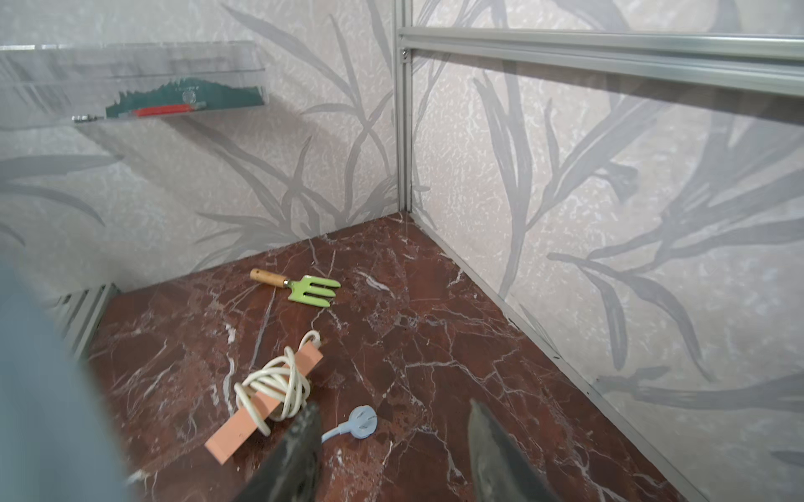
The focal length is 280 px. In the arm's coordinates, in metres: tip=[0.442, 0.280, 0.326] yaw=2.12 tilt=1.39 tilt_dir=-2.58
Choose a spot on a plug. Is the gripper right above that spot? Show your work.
Plug: at (363, 421)
Going straight down, the gripper lands: below the image
Gap right in the image ≈ -0.053 m
Gap up in the image ≈ 0.137 m
Image right, in the arm's axes = (cos(yaw), sin(yaw)) = (cos(2.12), sin(2.12)) = (-0.522, 0.853)
Image up, in the arm's axes = (-sin(yaw), cos(yaw)) = (-0.853, -0.522)
Move = gap right × image right + gap up × image up = -0.053 × (-0.522, 0.853) + 0.137 × (-0.853, -0.522) = (-0.089, -0.117) m
New position = tip + move = (0.442, 0.280) + (-0.089, -0.117) = (0.353, 0.163) m
Length of the move = √((-0.089)² + (-0.117)²) = 0.147 m
Lined up (within 0.02 m)? 0.147 ≥ 0.02, so no
